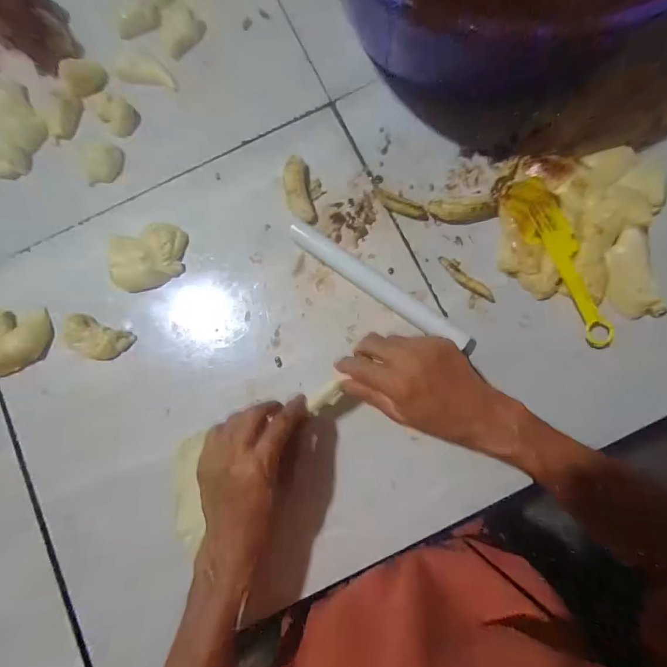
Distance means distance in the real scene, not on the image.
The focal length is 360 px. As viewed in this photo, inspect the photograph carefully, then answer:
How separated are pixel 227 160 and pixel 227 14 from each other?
0.627ft

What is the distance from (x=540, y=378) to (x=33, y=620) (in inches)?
22.95

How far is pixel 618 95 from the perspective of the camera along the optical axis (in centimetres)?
39.2

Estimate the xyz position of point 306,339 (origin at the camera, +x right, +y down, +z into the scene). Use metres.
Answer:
(-0.031, 0.007, 0.407)

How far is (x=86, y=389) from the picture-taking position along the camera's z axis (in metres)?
0.436

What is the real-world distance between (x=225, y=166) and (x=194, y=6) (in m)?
0.213

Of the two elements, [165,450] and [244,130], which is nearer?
[244,130]

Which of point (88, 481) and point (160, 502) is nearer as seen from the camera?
point (88, 481)

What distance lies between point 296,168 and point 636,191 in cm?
37.3

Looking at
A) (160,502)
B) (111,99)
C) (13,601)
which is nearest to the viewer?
(13,601)

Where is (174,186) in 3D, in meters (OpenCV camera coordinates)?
(-0.193, -0.179, 0.435)

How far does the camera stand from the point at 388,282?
40.7 cm

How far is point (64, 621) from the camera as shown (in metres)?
0.375

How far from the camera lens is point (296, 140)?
43.5 cm

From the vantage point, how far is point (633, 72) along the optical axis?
0.383 m

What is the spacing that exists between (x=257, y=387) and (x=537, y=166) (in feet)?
1.324

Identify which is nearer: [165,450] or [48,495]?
[48,495]

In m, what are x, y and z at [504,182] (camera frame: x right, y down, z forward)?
(0.193, -0.171, 0.404)

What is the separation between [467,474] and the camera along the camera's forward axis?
422 mm

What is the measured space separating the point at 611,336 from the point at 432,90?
33.7cm

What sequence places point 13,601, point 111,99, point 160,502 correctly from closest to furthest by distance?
1. point 13,601
2. point 111,99
3. point 160,502

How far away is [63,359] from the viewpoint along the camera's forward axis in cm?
41.3

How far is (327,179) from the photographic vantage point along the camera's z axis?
1.404 ft
